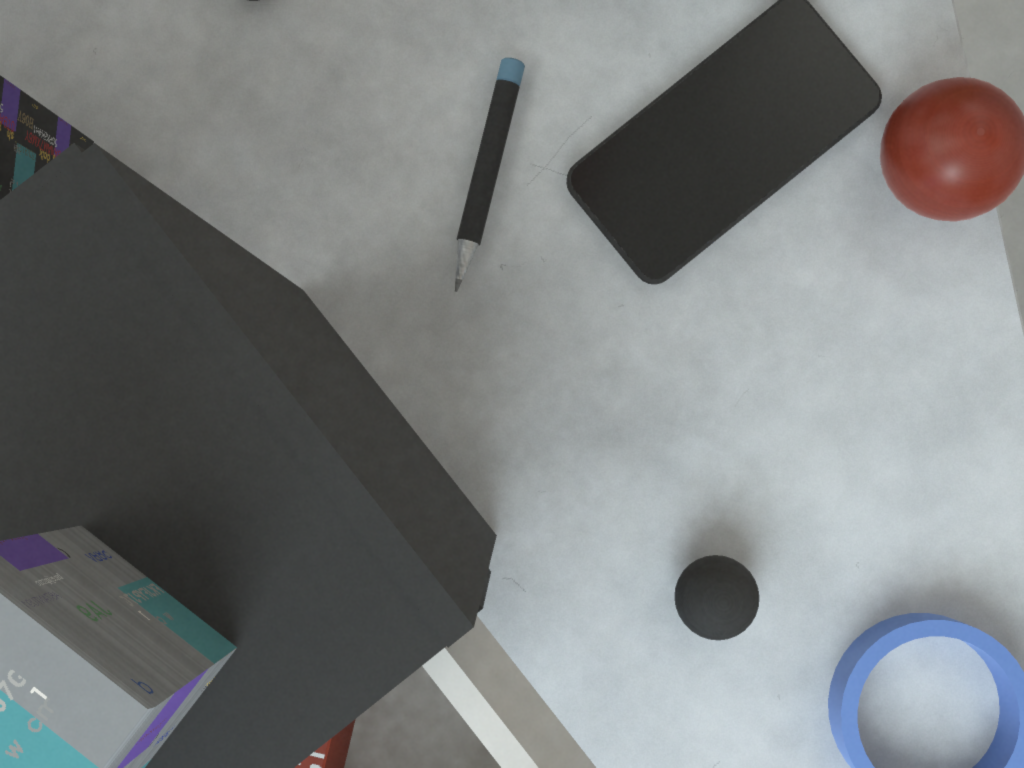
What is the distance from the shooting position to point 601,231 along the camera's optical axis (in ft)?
1.96

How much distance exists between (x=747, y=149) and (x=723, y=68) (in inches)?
1.66

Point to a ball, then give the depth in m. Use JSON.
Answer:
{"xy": [954, 149], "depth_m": 0.537}

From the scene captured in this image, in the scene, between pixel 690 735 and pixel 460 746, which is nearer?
pixel 460 746

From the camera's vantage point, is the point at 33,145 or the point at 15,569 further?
the point at 33,145

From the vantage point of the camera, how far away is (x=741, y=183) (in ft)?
1.95

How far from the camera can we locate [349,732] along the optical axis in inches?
16.68

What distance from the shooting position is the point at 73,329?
0.30m

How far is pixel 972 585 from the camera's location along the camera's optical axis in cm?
59.1

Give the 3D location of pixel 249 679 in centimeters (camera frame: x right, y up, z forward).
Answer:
(-6.5, -7.3, 29.9)

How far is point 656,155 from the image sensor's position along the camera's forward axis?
0.59 metres

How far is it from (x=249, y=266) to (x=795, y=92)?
301 millimetres

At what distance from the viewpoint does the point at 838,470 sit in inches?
23.41

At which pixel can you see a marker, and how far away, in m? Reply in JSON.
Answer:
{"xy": [487, 163], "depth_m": 0.591}

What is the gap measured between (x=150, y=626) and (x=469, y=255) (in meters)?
0.35

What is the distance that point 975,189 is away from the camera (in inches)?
21.40

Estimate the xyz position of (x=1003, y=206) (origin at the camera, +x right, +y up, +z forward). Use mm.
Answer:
(599, 216, 1468)

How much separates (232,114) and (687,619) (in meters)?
0.33

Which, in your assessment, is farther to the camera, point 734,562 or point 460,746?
point 734,562
